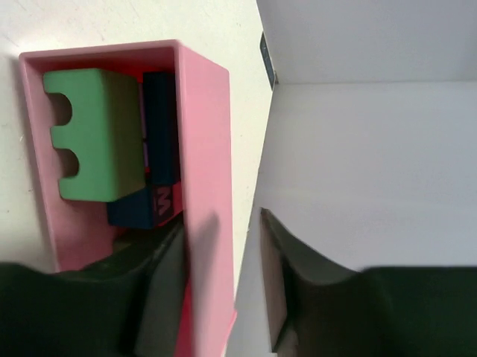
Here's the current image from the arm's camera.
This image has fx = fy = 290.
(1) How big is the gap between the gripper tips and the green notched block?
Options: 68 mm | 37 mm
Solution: 68 mm
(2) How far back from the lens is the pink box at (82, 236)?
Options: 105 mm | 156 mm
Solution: 156 mm
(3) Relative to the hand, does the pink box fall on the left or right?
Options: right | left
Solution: left
